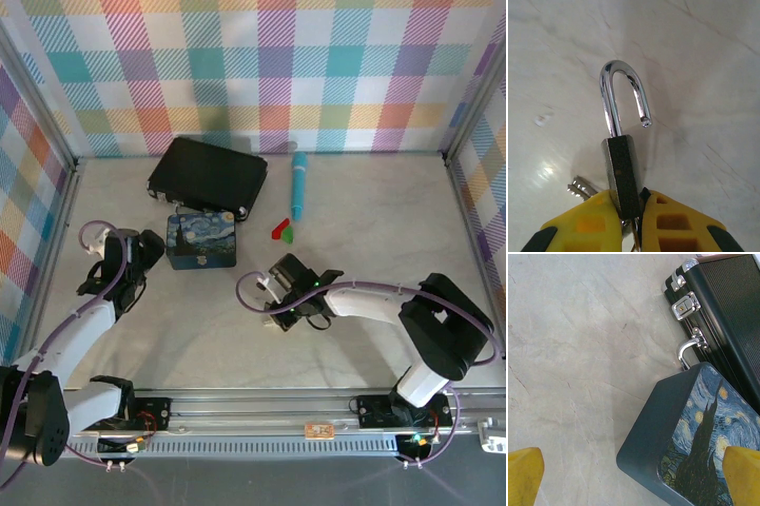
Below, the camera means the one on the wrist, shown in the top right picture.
Question: camera to the padlock at (x=621, y=168) distance pls
Use cm.
Answer: Approximately 7.2 cm

Question: How far away does the key at (x=581, y=187) sit from the point where this was shot (cm)?
Answer: Approximately 10.9 cm

Question: Say the depth of the point at (x=573, y=209). Use cm.
Answer: Approximately 7.3 cm

Question: If you stretched a string from the padlock at (x=621, y=168) straight to the key at (x=581, y=187), how long would it be (cm)?
Answer: Approximately 4.7 cm

